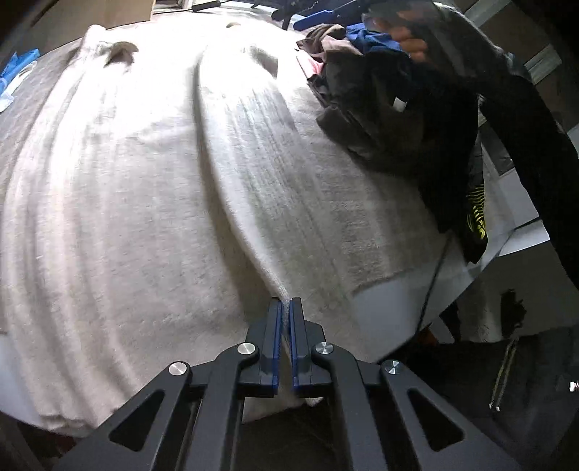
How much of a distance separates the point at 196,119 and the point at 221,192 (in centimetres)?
7.7

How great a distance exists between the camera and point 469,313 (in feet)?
2.01

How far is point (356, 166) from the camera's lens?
0.21m

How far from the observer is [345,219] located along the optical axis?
18.2 centimetres

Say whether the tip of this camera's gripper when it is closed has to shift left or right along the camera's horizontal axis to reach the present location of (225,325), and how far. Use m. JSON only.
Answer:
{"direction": "left", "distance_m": 0.038}

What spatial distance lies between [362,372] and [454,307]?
88.1 centimetres

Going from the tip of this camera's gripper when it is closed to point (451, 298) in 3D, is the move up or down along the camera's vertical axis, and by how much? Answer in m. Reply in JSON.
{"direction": "down", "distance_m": 0.035}

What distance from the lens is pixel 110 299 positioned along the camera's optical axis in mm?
101

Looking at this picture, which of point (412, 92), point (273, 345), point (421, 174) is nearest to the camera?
point (273, 345)

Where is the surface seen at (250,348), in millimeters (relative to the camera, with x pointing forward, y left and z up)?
(76, 14, -40)

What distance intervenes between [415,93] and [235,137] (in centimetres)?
17.9

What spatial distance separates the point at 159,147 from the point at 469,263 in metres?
0.42

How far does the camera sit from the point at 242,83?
183 mm

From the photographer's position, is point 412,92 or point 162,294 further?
point 412,92

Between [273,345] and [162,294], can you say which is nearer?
[273,345]

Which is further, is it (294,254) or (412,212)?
(412,212)

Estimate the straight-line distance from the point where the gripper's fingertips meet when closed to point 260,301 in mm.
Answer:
18

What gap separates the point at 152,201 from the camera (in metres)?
0.13

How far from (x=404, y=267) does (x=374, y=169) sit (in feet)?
0.35

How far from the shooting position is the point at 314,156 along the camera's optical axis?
191 millimetres

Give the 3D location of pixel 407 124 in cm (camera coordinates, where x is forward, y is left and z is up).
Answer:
(18.0, -12.3, 12.2)

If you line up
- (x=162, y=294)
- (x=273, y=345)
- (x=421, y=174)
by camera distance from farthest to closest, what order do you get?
(x=421, y=174) → (x=162, y=294) → (x=273, y=345)

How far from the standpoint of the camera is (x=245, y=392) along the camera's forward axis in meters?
0.07

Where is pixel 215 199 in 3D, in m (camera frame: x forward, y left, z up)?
(0.143, 0.049, 0.030)

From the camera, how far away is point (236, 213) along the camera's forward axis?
0.14 m

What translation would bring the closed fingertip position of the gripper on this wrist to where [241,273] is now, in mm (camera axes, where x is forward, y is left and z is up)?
(7, 29, 16)

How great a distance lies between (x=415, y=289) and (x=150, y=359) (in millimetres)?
232
